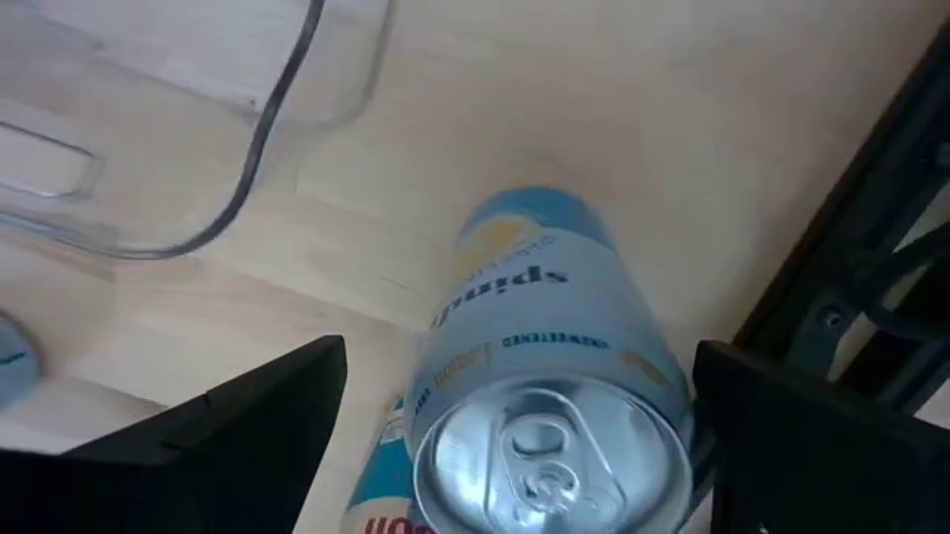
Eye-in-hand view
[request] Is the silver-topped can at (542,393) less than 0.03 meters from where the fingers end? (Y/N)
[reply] Y.
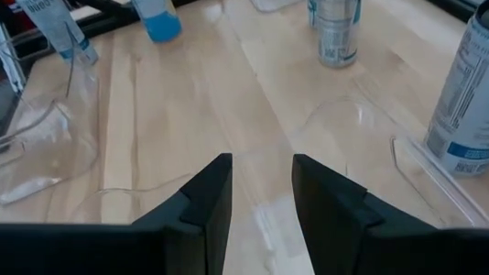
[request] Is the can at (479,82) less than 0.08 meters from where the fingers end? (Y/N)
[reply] N.
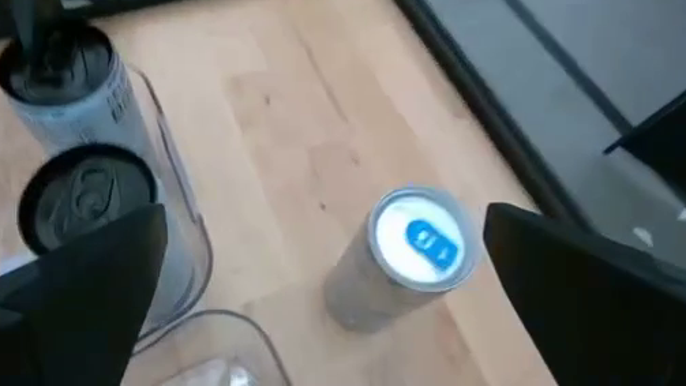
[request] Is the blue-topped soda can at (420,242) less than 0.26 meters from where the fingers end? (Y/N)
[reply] Y.
